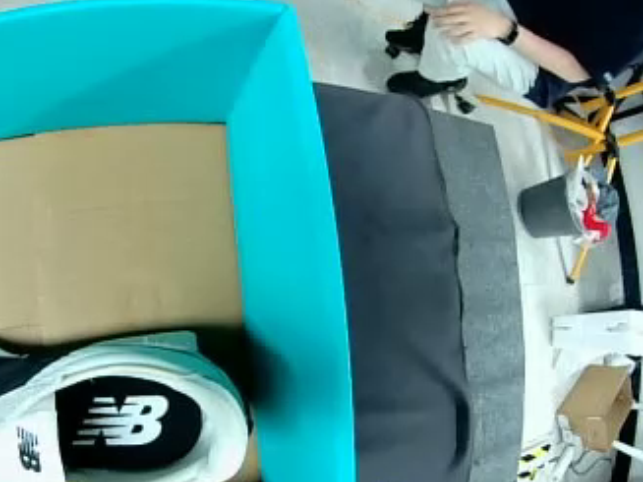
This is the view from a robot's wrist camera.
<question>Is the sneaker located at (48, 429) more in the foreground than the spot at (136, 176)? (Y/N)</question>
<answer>Y</answer>
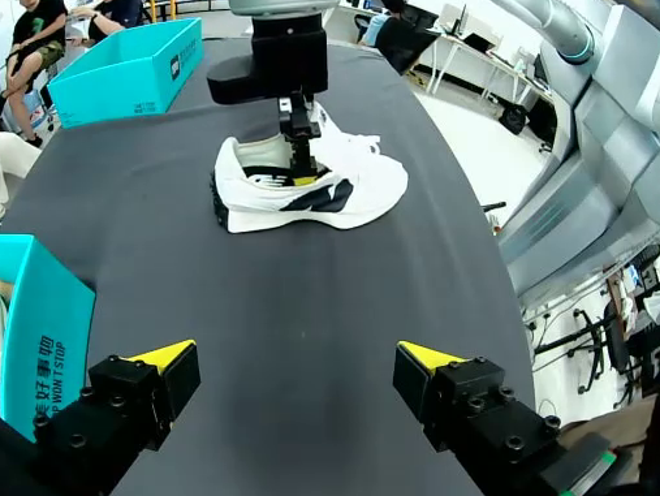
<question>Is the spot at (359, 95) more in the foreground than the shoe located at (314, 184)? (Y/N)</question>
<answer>N</answer>
